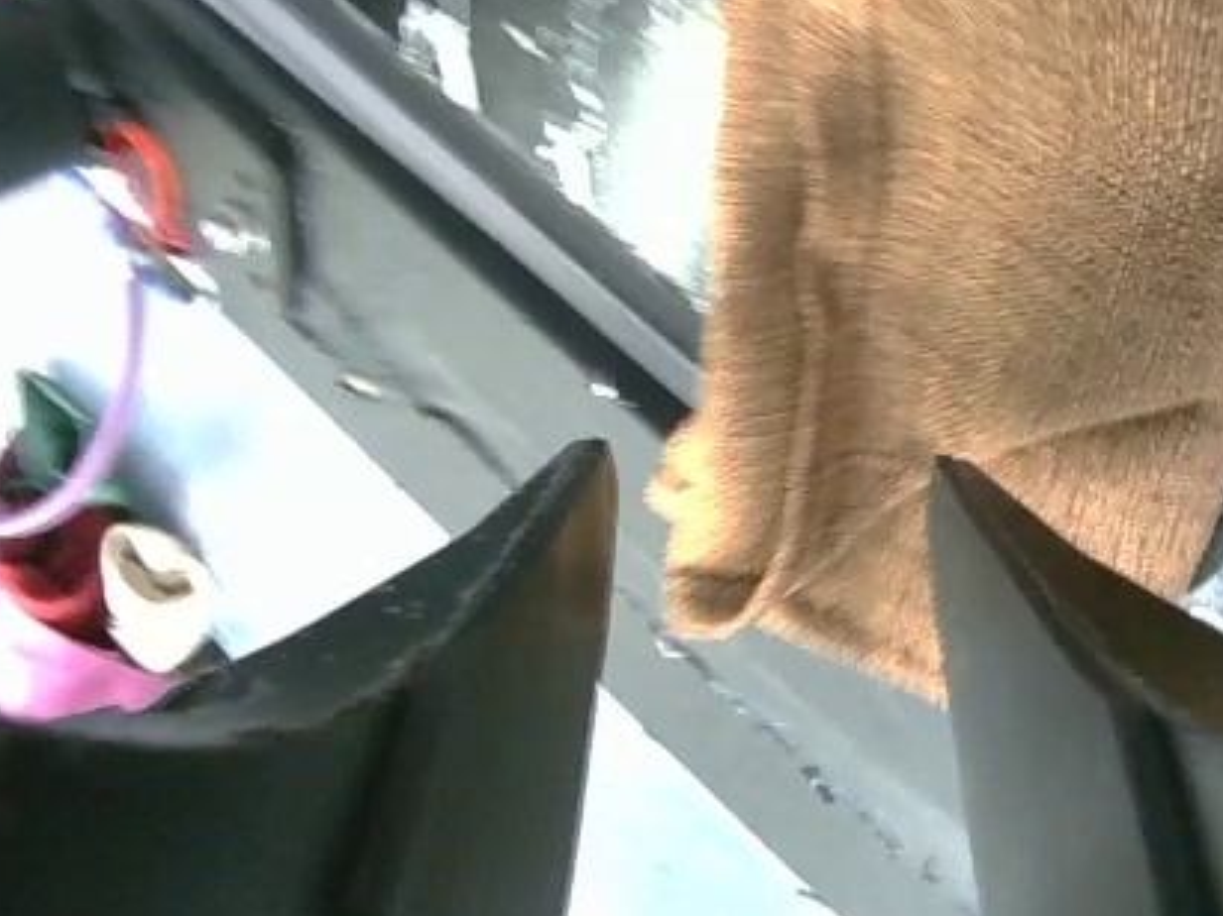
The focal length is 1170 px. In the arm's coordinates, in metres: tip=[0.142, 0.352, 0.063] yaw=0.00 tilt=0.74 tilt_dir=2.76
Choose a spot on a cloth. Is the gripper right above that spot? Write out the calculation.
Cloth: pixel (977, 254)
Spot straight below the gripper: (886, 373)
Offset right in the image: about 0.011 m
Offset up in the image: about 0.024 m
Image right, in the arm's axes = (cos(yaw), sin(yaw)) = (cos(0.00), sin(0.00)) = (1.000, 0.000)
Image up, in the arm's axes = (-sin(yaw), cos(yaw)) = (0.000, 1.000)
Move = offset right * image right + offset up * image up = 0.011 * (1.000, 0.000) + 0.024 * (0.000, 1.000) = (0.011, 0.024) m
New position = tip + move = (0.142, 0.352) + (0.011, 0.024) = (0.153, 0.376) m
Length of the move = sqrt(0.011^2 + 0.024^2) = 0.026 m
Lined up (within 0.02 m)? 0.026 >= 0.02, so no
